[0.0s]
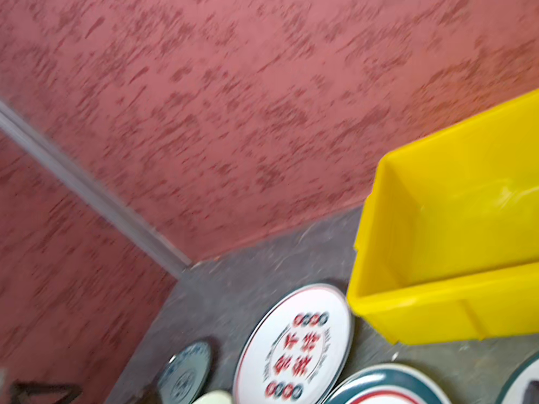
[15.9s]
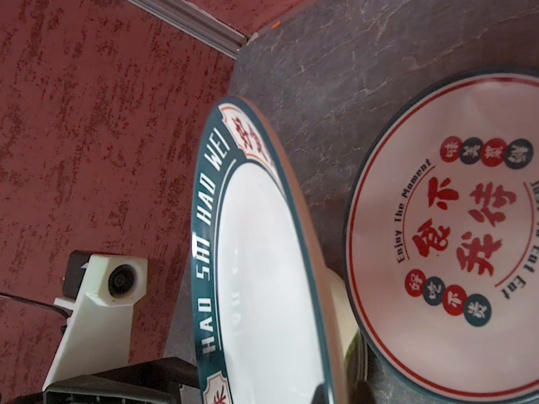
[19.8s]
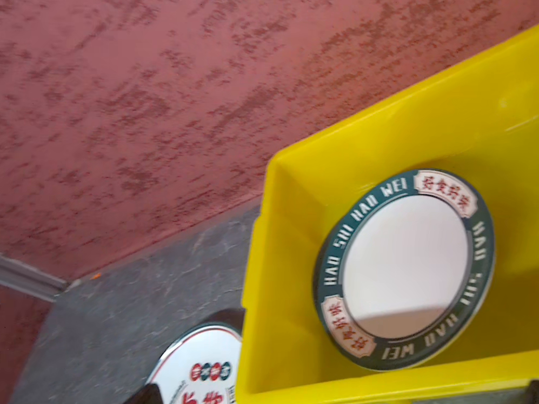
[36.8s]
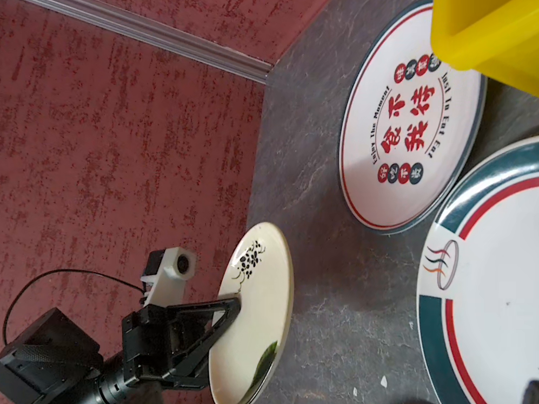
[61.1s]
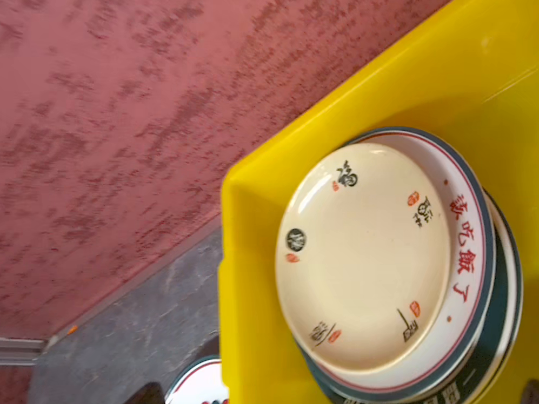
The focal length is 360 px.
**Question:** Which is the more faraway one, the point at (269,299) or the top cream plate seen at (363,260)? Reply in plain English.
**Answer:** Ranking the point at (269,299) and the top cream plate seen at (363,260) by depth, the farther comes out as the point at (269,299).

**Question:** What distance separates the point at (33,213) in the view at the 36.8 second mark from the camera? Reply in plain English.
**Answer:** The point at (33,213) in the view at the 36.8 second mark is at a depth of 74.3 cm.

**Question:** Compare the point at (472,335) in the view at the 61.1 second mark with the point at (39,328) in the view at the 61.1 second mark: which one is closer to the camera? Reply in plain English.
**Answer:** Of the two, the point at (472,335) in the view at the 61.1 second mark and the point at (39,328) in the view at the 61.1 second mark, the one nearest the camera is the point at (472,335) in the view at the 61.1 second mark.

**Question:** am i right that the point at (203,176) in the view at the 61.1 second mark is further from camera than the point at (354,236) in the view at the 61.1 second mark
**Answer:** yes

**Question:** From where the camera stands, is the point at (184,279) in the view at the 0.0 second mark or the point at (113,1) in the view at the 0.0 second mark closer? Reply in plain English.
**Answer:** When the point at (184,279) in the view at the 0.0 second mark and the point at (113,1) in the view at the 0.0 second mark are compared by distance to the camera, the closer is the point at (113,1) in the view at the 0.0 second mark.

